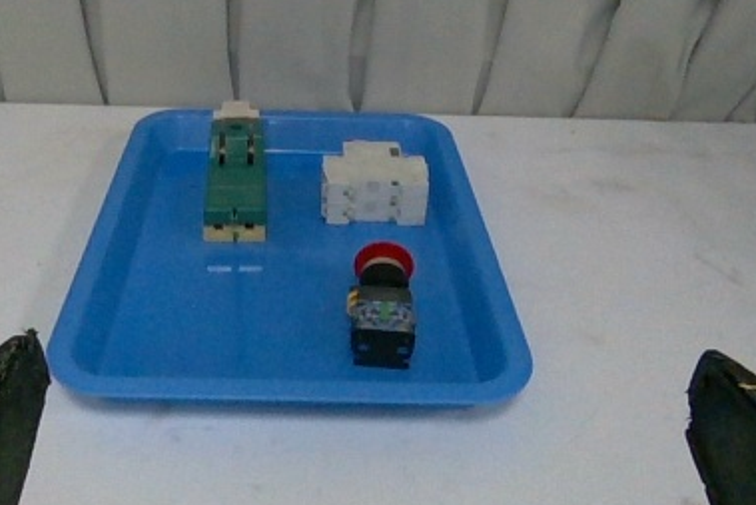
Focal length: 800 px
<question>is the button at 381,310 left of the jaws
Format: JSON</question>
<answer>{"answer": false}</answer>
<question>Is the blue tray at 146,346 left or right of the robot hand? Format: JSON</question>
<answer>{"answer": "left"}</answer>
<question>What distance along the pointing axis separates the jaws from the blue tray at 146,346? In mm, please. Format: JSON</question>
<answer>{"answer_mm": 287}</answer>
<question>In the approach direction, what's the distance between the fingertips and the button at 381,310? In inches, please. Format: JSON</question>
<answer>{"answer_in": 11.2}</answer>
